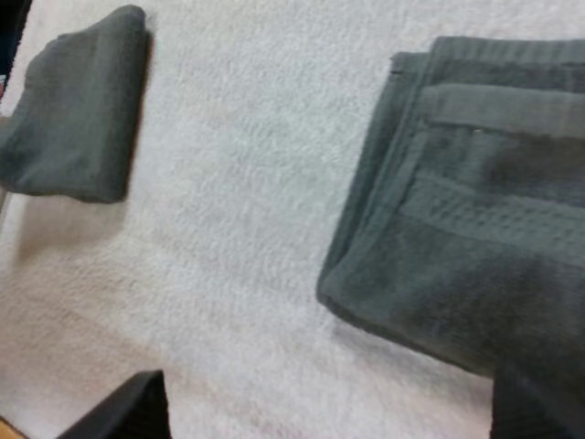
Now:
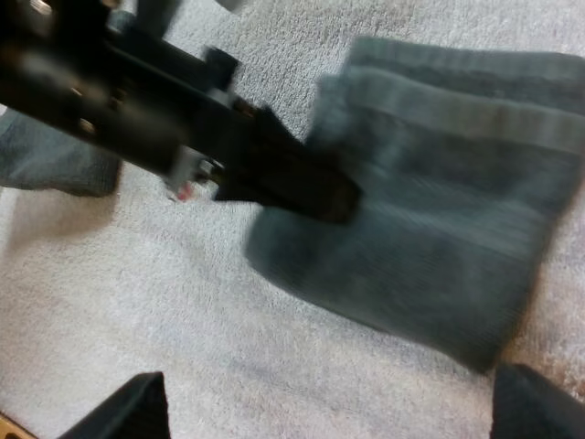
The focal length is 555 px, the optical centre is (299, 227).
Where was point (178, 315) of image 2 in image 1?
[191, 331]
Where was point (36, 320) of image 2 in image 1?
[46, 332]
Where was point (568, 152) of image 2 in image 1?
out of view
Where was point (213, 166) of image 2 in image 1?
moved
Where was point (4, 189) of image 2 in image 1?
[13, 195]
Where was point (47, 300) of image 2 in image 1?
[58, 311]
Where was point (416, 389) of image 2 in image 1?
[452, 424]
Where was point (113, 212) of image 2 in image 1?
[124, 220]
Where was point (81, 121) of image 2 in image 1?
moved
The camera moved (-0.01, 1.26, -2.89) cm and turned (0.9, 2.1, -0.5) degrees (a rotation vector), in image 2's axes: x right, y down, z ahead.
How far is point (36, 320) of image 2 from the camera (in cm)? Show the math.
In image 1: (46, 332)
Lens distortion: small
Without the rotation = (46, 332) rotated by (-0.9, -2.1, 0.5) degrees = (19, 341)
Shift in y = 341 − 320 = 21 px
Pixels from centre = 341 − 227 = 114 px
Depth = (focal length × move down − pixels from centre × move ahead) ÷ shift = (555 × 1.26 − 114 × (-2.89)) ÷ 21 = (699.3 − (-329.46)) ÷ 21 = 1028.76 ÷ 21 = 49.0 cm
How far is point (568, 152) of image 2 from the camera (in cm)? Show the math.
In image 1: out of view, so can't triangulate
Estimated depth ≈ 27.2 cm
